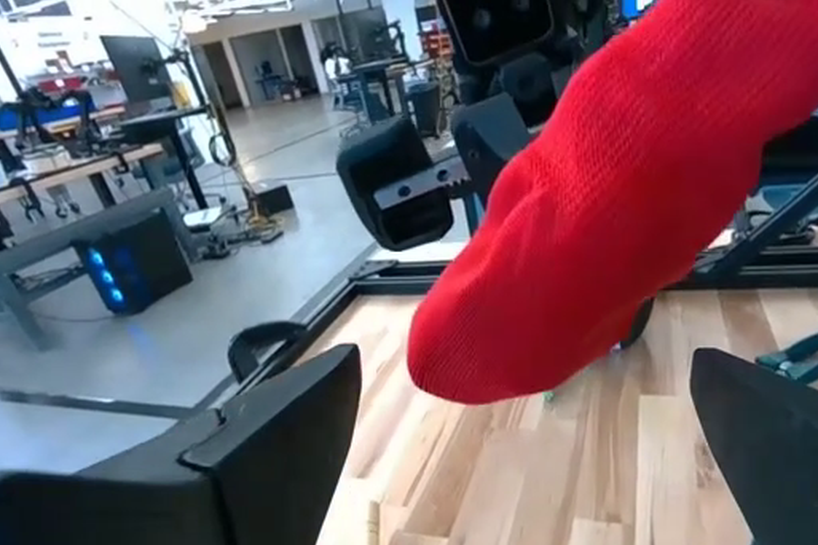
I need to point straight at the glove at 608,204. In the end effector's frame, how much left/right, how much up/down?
Right: 0.019 meters and up: 0.033 meters
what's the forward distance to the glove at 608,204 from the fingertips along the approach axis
Around 0.023 meters
